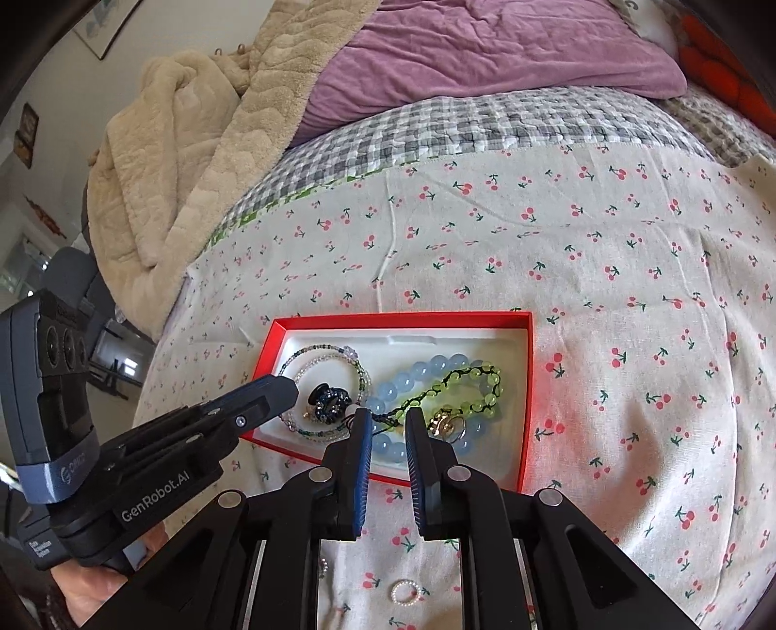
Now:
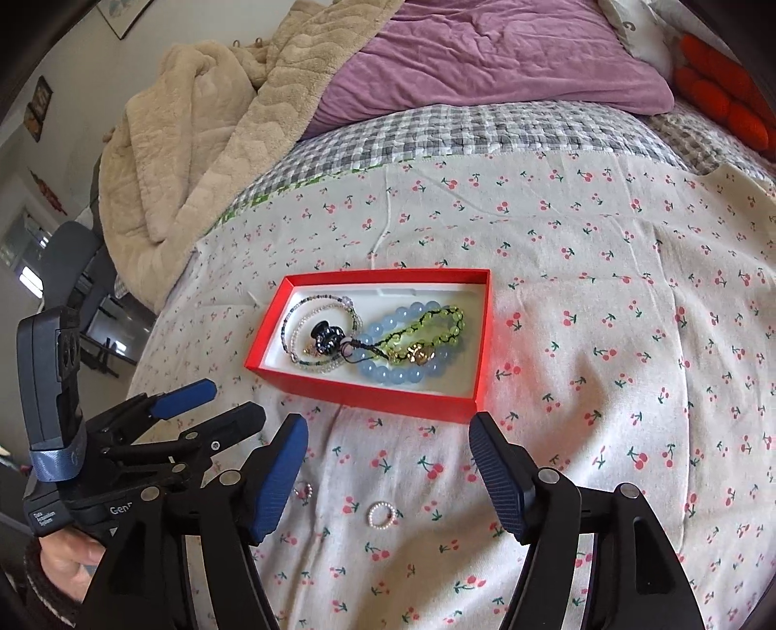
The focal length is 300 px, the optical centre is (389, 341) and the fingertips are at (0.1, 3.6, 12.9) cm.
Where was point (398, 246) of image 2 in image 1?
[409, 270]
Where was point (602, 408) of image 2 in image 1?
[657, 473]
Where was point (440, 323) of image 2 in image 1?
[469, 383]
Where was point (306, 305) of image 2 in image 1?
[301, 357]
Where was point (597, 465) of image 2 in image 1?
[644, 534]
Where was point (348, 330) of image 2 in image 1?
[355, 392]
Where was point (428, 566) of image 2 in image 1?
out of view
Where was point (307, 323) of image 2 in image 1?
[304, 379]
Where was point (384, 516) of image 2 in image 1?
[409, 593]
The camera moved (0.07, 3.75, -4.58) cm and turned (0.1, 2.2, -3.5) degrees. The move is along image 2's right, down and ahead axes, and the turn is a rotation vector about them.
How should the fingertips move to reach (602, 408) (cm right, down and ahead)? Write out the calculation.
Match in image 1: (657, 473)
Lens distortion: too large to triangulate
Depth by eye ≈ 15.1 cm
Right of the camera ≈ 13.5 cm
Down from the camera ≈ 4.2 cm
From the fingertips = (right, down, depth) - fingertips = (13.5, 4.2, 15.1) - (0.1, 3.6, 12.9) = (13.4, 0.6, 2.2) cm
Between the fingers? no
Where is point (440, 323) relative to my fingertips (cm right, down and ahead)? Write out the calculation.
Match in image 1: (469, 383)
Lens distortion: small
Corrected for the turn = (469, 383) rotated by (-0.1, -2.2, 3.5) degrees = (454, 388)
Disparity in y = 388 - 323 = 65 px
Pixels from centre = 388 - 341 = 47 px
Depth = (focal length * move down - pixels from centre * move ahead) / disparity = (300 * 3.75 - 47 * (-4.58)) / 65 = (1125 - (-215.26)) / 65 = 1340.26 / 65 = 20.6 cm
Right of the camera = (x - centre x) * depth / focal length = (440 - 389) * 20.6 / 300 = 3.5 cm
Down from the camera = (y - centre y) * depth / focal length = (323 - 341) * 20.6 / 300 = -1.2 cm
From the fingertips = (right, down, depth) - fingertips = (3.5, -1.2, 20.6) - (0.1, 3.6, 12.9) = (3.4, -4.8, 7.7) cm
Between the fingers? no
